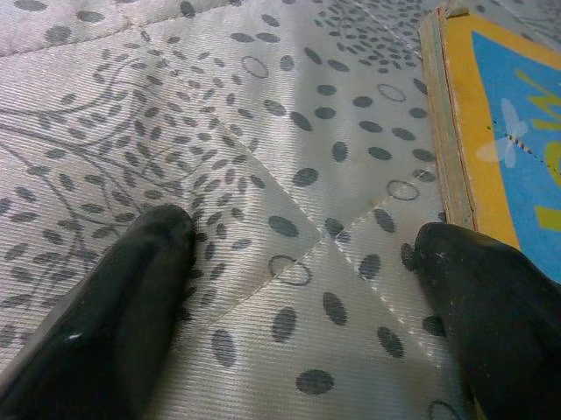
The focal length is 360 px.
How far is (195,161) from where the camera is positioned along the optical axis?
0.106m

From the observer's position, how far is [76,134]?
0.096 m

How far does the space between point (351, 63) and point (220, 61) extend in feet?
0.164

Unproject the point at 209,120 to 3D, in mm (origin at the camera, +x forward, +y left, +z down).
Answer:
(112, 24, -28)

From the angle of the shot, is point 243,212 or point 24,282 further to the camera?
point 243,212

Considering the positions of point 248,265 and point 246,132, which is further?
point 246,132

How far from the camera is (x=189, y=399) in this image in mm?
73

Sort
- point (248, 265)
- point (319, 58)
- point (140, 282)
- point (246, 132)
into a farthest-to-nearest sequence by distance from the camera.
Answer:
point (319, 58), point (246, 132), point (248, 265), point (140, 282)

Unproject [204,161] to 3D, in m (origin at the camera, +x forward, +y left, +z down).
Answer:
(0.106, 0.024, -0.014)

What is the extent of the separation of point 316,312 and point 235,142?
56mm

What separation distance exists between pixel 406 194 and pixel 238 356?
0.070 m

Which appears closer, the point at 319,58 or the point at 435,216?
the point at 435,216

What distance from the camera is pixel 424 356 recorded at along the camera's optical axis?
3.41 inches

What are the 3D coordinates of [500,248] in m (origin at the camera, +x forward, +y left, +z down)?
(0.074, -0.045, 0.008)

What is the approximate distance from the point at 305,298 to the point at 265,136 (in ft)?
0.169

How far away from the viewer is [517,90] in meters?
0.141

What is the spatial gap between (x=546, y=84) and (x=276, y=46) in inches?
4.50

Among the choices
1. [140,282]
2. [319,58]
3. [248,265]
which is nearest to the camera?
[140,282]

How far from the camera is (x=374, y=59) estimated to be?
0.141 m

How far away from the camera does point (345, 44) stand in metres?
0.142

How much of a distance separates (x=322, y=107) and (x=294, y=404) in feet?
0.291

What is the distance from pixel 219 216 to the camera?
0.321 feet

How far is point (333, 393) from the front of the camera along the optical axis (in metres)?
0.078
